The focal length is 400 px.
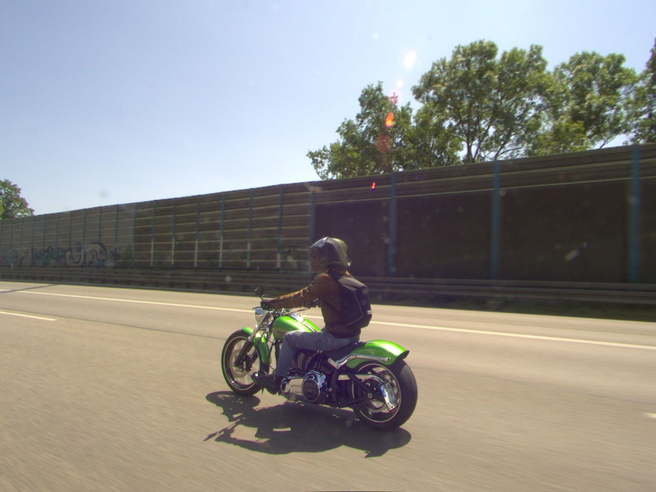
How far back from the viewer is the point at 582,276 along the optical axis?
1219 cm

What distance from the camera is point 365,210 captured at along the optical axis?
1674 cm

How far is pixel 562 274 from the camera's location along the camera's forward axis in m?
12.5

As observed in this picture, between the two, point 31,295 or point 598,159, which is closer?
point 598,159

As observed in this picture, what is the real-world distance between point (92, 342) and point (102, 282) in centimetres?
2000

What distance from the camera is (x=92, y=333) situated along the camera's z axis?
8.33 metres

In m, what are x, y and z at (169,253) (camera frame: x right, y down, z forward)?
(-9.20, 0.42, 24.16)

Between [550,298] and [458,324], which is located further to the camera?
[550,298]

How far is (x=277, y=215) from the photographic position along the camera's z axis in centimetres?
1963

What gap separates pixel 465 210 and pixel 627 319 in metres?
6.07

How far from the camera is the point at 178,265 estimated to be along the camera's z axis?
929 inches

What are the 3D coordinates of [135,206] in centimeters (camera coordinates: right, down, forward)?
(-1213, -238, 2636)

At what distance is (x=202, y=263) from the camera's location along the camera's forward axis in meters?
22.5

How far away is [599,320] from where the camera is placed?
10079 millimetres

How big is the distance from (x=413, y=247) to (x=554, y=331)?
24.6ft

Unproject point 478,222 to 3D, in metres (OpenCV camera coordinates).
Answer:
(5.39, -0.83, 14.12)

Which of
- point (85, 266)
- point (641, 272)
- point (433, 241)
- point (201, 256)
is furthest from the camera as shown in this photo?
point (85, 266)

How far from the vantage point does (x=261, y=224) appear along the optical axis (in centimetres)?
2014

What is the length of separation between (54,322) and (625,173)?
16011 millimetres

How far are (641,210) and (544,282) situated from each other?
11.4ft

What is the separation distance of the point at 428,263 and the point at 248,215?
9.92 metres

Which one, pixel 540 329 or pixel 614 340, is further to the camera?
pixel 540 329

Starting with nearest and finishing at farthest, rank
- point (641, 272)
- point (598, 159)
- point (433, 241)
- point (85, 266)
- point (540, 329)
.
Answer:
point (540, 329) < point (641, 272) < point (598, 159) < point (433, 241) < point (85, 266)
